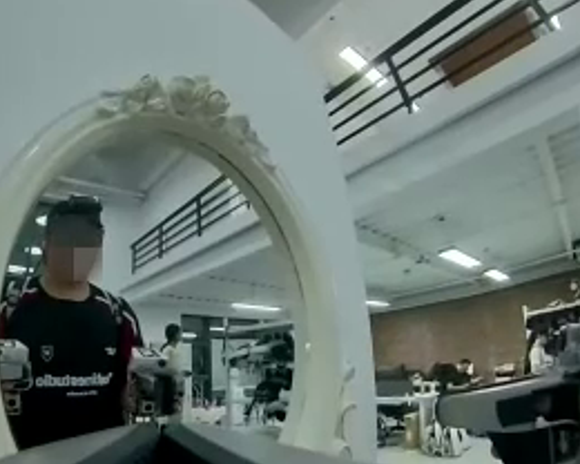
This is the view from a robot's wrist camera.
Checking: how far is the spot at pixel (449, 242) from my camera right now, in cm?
Roughly 476.6 cm.
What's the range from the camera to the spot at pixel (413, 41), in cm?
It's roughly 309.6 cm from the lens.
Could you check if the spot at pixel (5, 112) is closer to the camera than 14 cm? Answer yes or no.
no
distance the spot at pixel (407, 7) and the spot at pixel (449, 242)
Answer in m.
About 3.112 m.
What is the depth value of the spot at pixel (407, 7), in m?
4.414 m, roughly.
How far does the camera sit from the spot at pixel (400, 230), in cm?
Its depth is about 418.5 cm.
